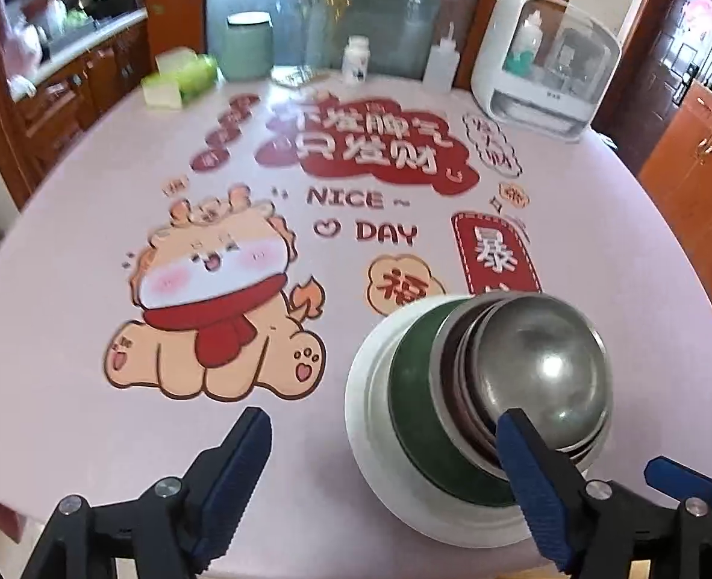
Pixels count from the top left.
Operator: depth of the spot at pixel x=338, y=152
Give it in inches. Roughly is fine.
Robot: 20 inches
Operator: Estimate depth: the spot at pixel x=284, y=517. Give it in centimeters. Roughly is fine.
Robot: 23 centimeters
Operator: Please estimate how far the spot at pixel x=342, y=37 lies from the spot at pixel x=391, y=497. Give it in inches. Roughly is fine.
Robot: 34 inches
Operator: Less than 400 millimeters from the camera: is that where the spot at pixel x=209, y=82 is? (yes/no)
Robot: no
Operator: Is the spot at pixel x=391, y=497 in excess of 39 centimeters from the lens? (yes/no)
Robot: no
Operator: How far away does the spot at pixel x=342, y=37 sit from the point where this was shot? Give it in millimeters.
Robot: 695 millimeters
